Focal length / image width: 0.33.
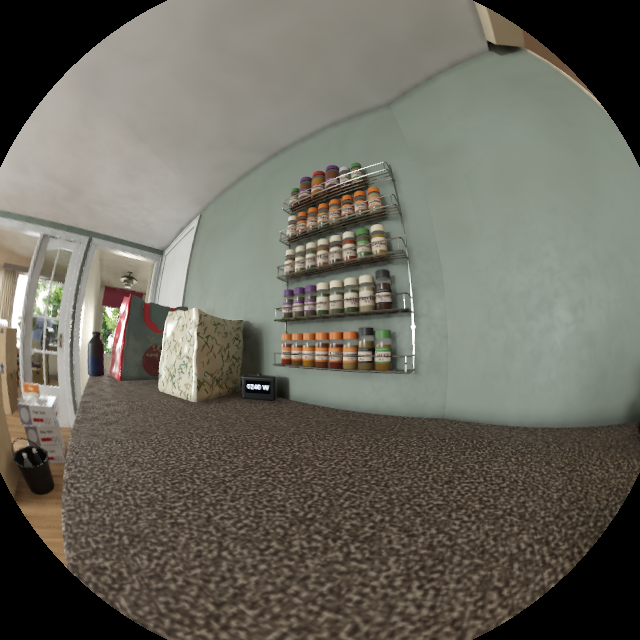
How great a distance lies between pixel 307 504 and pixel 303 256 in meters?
0.684

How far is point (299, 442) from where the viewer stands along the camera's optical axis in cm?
36.6

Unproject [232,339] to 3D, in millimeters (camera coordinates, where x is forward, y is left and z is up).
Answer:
(785, 342, -76)

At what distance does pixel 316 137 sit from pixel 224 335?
1084 millimetres

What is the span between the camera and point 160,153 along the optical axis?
783 mm

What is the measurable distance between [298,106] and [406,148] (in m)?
0.596

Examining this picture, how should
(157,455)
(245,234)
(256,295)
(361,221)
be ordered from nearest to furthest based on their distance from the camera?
(157,455) < (361,221) < (256,295) < (245,234)

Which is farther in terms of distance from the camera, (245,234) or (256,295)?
(245,234)

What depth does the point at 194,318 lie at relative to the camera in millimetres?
620

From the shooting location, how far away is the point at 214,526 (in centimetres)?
12.1

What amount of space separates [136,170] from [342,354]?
1.801m

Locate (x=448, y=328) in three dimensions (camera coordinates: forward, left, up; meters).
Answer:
(0.478, -0.328, -0.022)

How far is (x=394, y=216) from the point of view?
588 mm

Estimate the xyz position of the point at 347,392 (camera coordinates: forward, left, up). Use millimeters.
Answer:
(614, -83, -218)

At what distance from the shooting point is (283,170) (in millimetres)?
937

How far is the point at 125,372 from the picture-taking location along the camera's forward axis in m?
0.629

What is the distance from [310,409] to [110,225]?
105.93 inches

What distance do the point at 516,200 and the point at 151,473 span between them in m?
0.878

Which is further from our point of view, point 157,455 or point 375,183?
point 375,183

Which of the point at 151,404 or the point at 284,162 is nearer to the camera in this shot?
the point at 151,404

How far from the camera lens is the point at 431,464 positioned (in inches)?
9.68

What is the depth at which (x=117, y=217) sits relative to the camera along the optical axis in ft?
4.157

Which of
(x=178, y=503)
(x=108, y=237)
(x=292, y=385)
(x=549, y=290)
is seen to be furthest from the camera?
(x=108, y=237)
